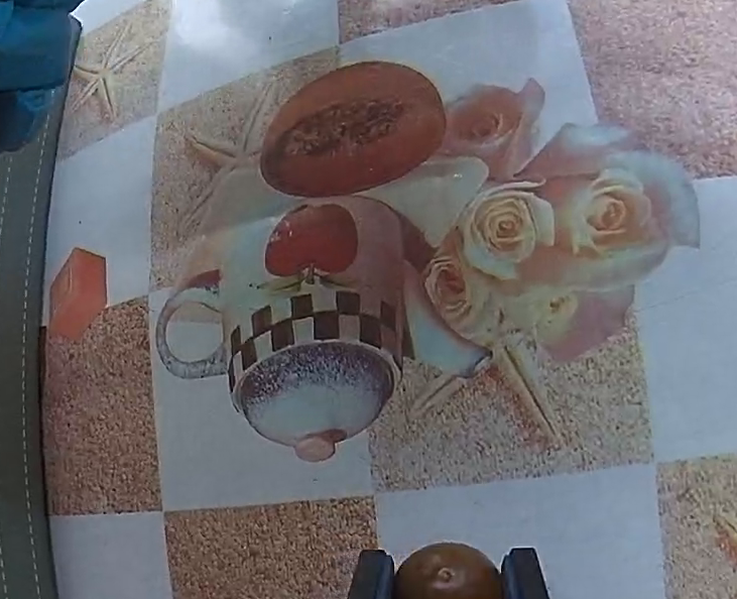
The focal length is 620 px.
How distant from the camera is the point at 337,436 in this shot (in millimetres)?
148

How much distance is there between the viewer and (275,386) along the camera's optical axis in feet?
0.52

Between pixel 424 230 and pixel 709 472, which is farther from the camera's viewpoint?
pixel 424 230

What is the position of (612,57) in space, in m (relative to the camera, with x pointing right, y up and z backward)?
(0.060, 0.065, -0.145)

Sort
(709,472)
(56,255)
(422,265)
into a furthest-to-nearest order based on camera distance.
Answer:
(56,255) → (422,265) → (709,472)

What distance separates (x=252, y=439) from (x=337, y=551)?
0.04 m

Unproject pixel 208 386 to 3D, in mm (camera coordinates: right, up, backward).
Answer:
(-44, -23, -165)

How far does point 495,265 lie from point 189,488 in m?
0.10

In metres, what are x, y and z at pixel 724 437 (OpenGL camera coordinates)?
(0.077, -0.028, -0.115)

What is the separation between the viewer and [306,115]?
0.17 metres

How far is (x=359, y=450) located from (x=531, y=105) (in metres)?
0.10

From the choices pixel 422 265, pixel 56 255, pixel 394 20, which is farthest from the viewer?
pixel 56 255

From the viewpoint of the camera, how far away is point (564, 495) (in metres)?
0.13

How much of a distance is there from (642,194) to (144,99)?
163mm

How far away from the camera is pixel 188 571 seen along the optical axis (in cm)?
15.6

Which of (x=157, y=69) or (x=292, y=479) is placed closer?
(x=292, y=479)

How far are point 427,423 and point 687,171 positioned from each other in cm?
8.6

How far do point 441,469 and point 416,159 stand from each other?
3.05 inches

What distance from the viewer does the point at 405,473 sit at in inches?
5.51

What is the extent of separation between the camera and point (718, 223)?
126mm

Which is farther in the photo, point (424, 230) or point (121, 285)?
point (121, 285)

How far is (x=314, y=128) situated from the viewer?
170mm

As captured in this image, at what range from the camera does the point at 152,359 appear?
0.17 m
